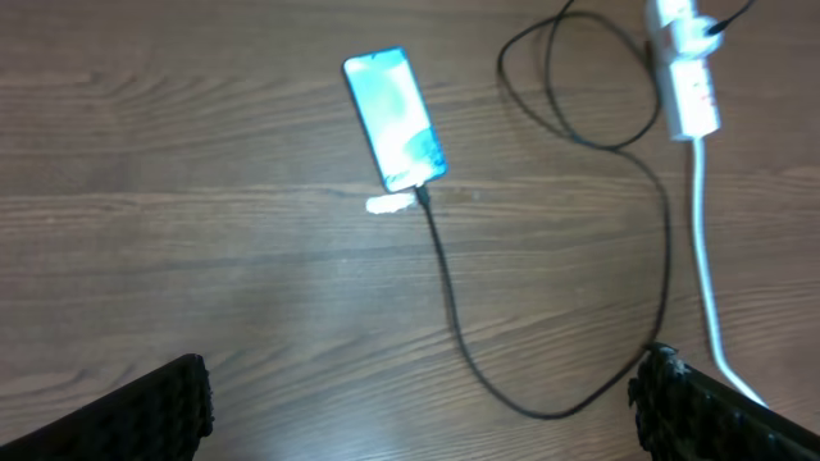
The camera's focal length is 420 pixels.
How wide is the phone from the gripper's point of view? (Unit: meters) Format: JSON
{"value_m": 0.074}

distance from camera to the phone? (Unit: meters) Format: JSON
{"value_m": 0.468}

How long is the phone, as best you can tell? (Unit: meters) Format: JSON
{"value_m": 0.160}

